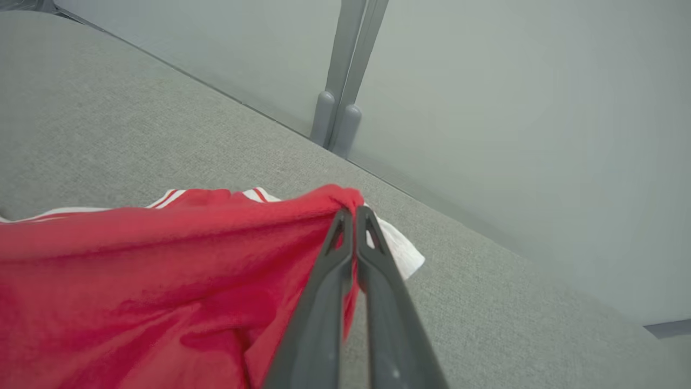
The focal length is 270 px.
The nearer to the camera, of the surface at 177,143 and the grey post at 340,107, is the surface at 177,143.
By my estimate, the surface at 72,284 is 5.8 inches from the camera.
The camera is separated from the surface at 555,296 by 11.5 inches.
Looking at the surface at 118,78 and the surface at 558,103, what sits nearer the lens is the surface at 118,78.
When the surface at 141,73 and the surface at 522,75 are compared by distance to the camera, the closer is the surface at 141,73.
